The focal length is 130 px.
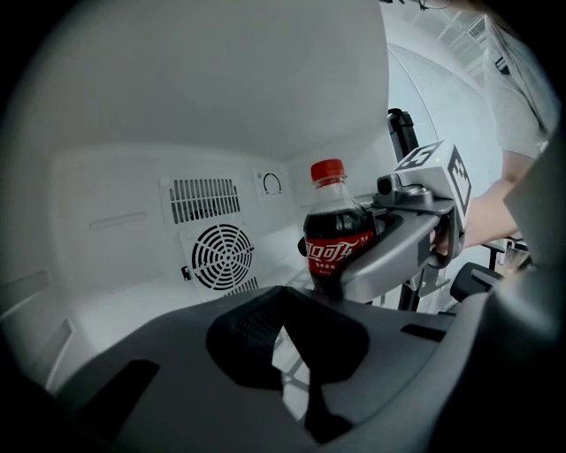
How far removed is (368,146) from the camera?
0.17 metres

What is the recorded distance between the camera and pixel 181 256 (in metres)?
0.12

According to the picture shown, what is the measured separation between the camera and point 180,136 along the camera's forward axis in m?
0.10

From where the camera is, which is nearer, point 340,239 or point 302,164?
point 340,239

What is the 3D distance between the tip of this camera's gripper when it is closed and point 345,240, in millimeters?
61

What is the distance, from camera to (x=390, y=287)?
64 mm

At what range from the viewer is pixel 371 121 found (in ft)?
0.45

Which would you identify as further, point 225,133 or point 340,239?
point 225,133

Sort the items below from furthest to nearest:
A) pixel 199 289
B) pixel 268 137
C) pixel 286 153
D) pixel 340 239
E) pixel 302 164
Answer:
pixel 302 164 → pixel 286 153 → pixel 268 137 → pixel 199 289 → pixel 340 239

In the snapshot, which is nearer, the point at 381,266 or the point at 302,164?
the point at 381,266

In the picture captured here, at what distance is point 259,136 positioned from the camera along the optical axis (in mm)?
153

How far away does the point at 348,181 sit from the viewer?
0.689 ft

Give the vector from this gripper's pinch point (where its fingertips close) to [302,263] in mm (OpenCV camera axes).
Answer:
(34, 33, 187)

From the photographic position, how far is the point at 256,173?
8.31 inches

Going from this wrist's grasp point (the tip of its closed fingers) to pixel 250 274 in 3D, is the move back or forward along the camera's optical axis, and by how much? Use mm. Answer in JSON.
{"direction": "forward", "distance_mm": 76}

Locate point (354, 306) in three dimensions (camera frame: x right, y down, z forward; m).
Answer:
(0.039, 0.045, 0.063)

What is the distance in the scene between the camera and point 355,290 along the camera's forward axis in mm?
65

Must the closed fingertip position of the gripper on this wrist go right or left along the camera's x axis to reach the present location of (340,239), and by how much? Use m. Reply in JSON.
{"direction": "right", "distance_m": 0.028}

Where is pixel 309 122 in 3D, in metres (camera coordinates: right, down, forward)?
(0.032, -0.126, 0.138)

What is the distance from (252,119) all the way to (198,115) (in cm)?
5.4

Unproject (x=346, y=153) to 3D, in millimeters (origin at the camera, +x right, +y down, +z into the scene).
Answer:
(105, -121, 197)

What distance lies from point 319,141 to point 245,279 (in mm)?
240

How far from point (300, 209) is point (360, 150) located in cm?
15.5

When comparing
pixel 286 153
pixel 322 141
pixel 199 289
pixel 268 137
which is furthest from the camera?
pixel 286 153

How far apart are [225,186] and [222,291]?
13.6cm

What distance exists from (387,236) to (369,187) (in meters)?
0.15
